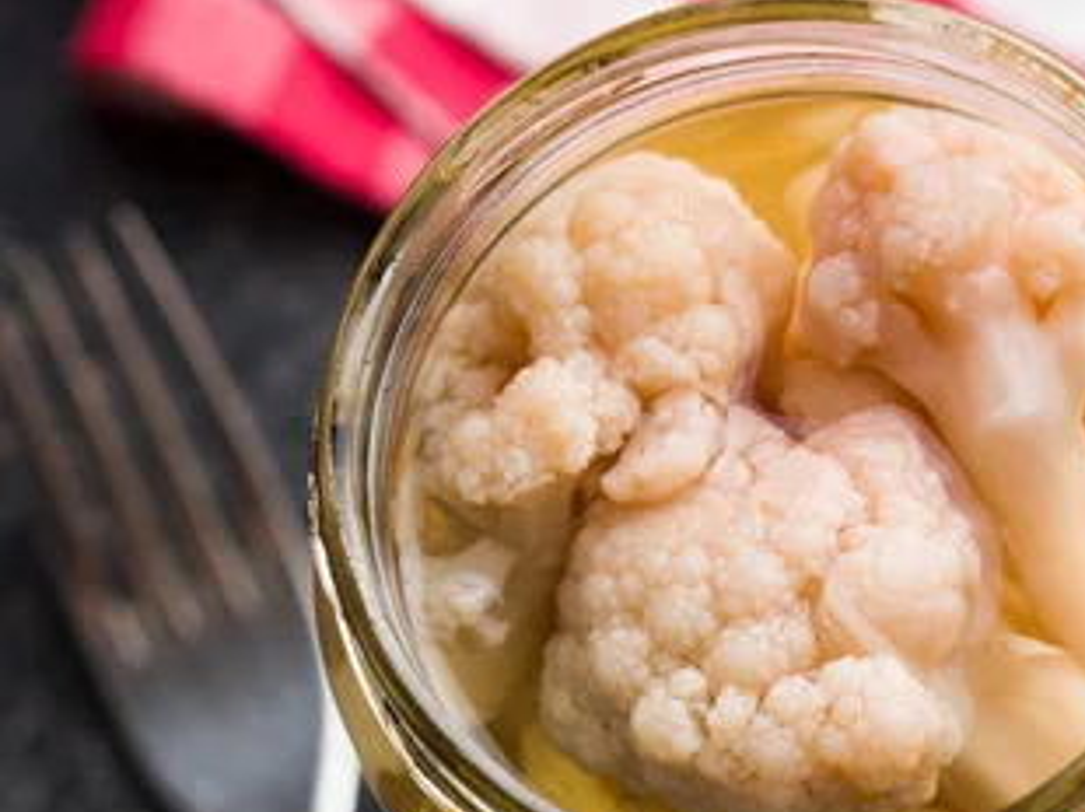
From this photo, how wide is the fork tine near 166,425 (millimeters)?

Close to 3 mm.

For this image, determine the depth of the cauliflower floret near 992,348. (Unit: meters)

It's about 0.325 m away.

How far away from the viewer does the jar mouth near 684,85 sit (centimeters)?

Close to 34.6 cm.

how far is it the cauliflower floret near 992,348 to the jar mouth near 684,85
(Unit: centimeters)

3.9 cm or so.

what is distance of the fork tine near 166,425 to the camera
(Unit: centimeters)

It's 46.3 cm away.

